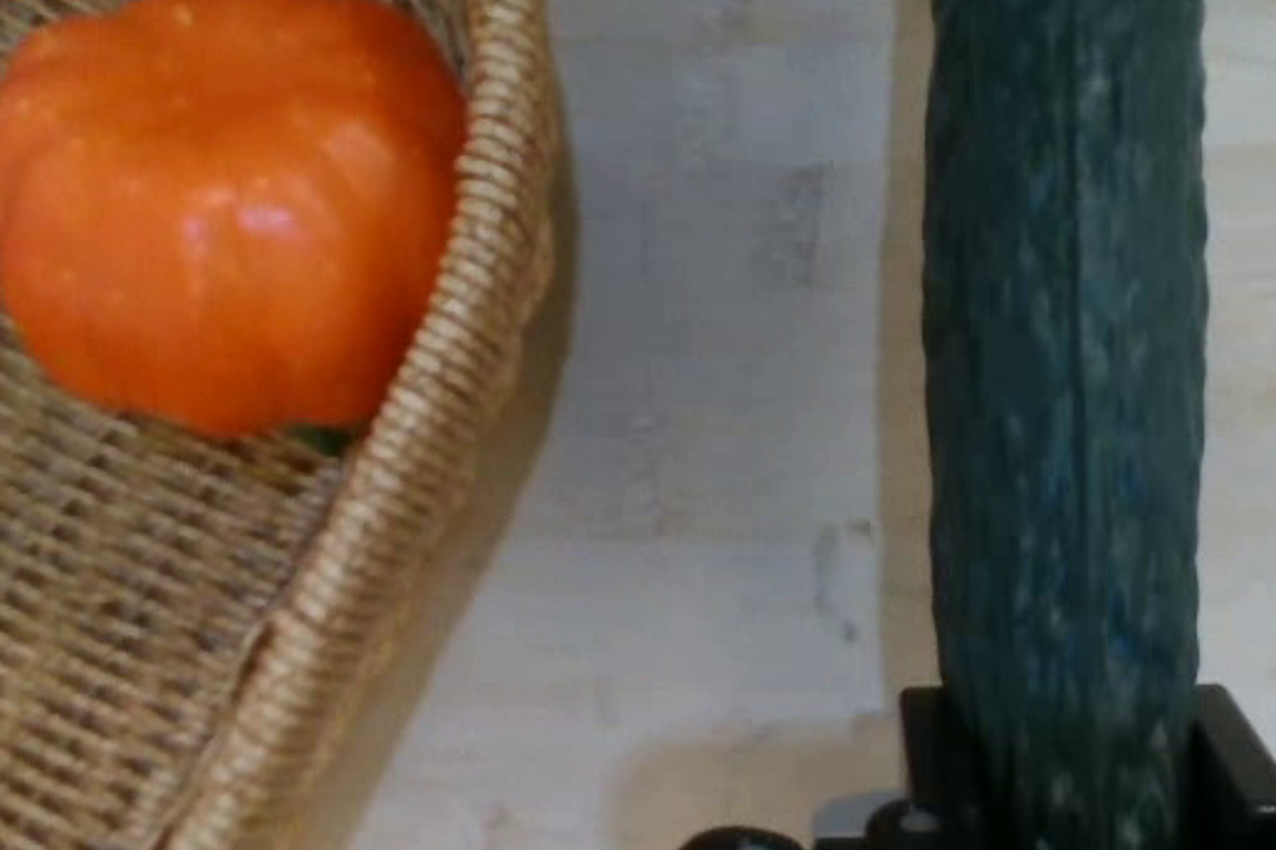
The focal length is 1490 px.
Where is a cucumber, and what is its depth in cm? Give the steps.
Position in the image: (1064, 147)
Endpoints: (932, 466), (1199, 462)
Size in pixels = √((1199 − 932)² + (466 − 462)²) = 267 px
True size ≈ 2.9 cm
Distance = focal length × true size / size in pixels = 1490 × 2.9 / 267 = 16.2 cm
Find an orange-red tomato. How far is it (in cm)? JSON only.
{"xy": [228, 156], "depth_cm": 22.1}
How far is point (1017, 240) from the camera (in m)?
0.159
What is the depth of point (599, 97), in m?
0.290
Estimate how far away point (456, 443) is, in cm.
21.4
